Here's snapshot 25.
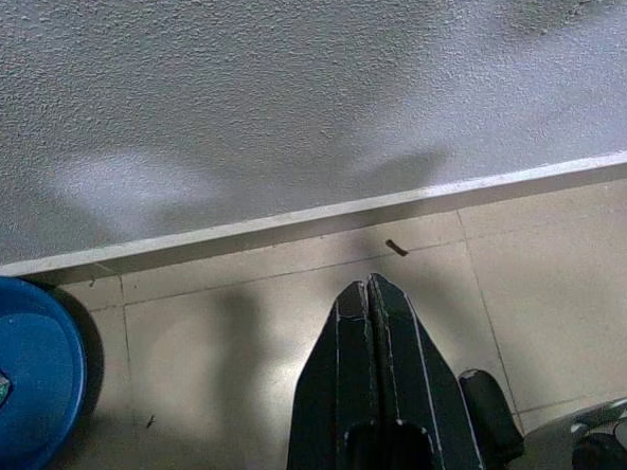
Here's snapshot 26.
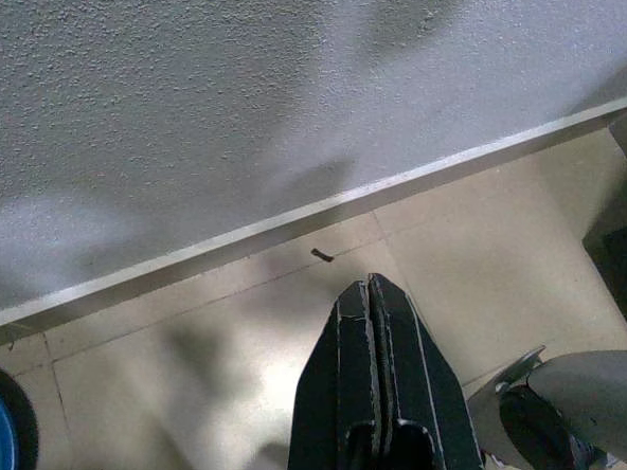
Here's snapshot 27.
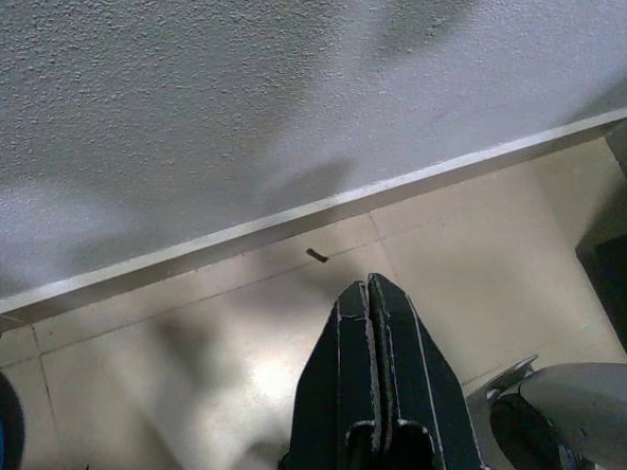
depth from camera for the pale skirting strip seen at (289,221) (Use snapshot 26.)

The depth is 0.653 m.

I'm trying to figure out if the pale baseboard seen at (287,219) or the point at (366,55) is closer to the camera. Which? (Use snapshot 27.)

It's the point at (366,55).

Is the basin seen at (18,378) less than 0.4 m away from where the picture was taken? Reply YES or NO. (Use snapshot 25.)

NO

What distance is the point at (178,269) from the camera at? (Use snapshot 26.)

The camera is 0.638 m from the point at (178,269).

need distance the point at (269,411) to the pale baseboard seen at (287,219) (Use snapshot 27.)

The distance is about 0.300 m.

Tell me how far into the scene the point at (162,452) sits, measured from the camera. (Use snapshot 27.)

Approximately 0.617 m.

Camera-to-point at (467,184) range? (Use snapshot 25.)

About 0.629 m from the camera.

